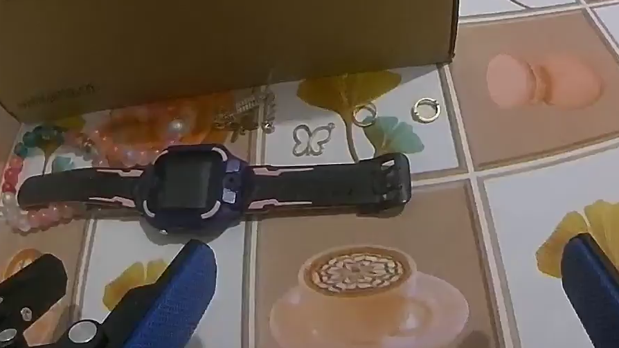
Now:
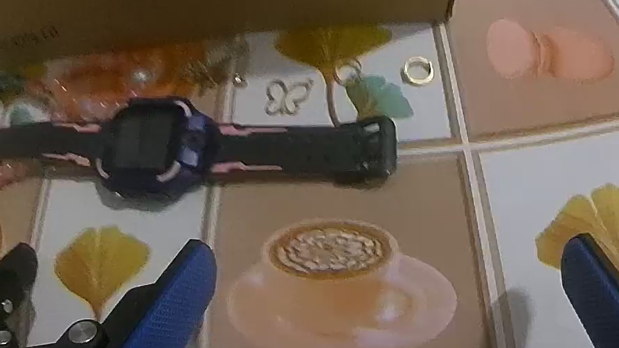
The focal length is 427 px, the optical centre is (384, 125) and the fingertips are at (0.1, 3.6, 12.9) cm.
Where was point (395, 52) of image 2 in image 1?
[404, 93]
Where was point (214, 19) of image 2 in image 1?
[237, 69]
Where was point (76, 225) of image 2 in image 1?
[124, 259]
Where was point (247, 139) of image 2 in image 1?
[278, 178]
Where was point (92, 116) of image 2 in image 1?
[133, 162]
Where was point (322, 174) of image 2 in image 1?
[346, 206]
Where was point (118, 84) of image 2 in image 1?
[155, 133]
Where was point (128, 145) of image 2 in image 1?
[171, 187]
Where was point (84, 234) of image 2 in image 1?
[132, 267]
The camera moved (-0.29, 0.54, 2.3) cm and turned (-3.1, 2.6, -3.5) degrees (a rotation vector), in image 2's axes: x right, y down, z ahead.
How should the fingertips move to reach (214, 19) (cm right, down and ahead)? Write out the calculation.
Match in image 1: (237, 69)
Lens distortion: too large to triangulate
Depth ≈ 19.1 cm
Right of the camera ≈ -8.2 cm
Down from the camera ≈ -5.2 cm
From the fingertips = (right, down, depth) − fingertips = (-8.2, -5.2, 19.1) − (0.1, 3.6, 12.9) = (-8.3, -8.8, 6.2) cm
Would the fingertips close on that exact spot? no
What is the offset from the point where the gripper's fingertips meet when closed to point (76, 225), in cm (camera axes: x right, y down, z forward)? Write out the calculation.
Match in image 1: (124, 259)
Lens distortion: too large to triangulate
Depth ≈ 13.9 cm
Right of the camera ≈ -12.7 cm
Down from the camera ≈ 4.1 cm
From the fingertips = (right, down, depth) − fingertips = (-12.7, 4.1, 13.9) − (0.1, 3.6, 12.9) = (-12.8, 0.5, 1.0) cm
Would the fingertips close on that exact spot? no
